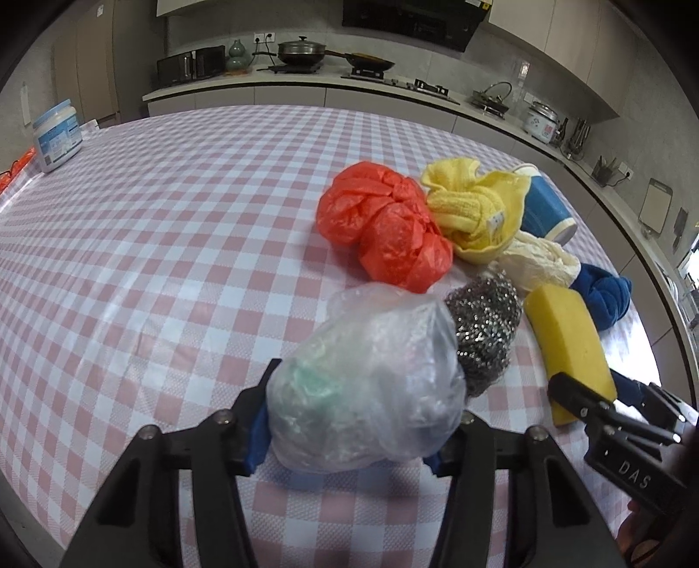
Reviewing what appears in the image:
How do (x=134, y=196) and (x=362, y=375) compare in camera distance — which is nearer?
(x=362, y=375)

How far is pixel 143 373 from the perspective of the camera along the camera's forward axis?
0.111 meters

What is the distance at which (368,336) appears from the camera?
79mm

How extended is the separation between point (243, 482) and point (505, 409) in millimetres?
141

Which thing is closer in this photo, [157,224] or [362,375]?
[362,375]

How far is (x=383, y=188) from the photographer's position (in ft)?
0.489

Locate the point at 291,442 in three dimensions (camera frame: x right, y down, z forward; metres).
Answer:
(-0.017, 0.050, 0.081)

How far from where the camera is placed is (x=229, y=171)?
0.774 ft

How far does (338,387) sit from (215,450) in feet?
0.139

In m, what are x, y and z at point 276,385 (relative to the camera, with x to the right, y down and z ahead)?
(-0.021, 0.029, 0.083)

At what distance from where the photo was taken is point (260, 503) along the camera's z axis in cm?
8.5

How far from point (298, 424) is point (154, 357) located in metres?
0.098

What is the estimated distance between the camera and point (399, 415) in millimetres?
69

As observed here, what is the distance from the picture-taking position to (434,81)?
142.2 cm

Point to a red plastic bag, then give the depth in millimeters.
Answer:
(385, 232), 140 millimeters

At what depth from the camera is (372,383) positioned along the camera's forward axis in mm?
73

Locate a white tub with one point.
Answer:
(57,136)

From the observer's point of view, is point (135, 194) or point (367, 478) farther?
point (135, 194)

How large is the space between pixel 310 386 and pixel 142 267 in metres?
0.161
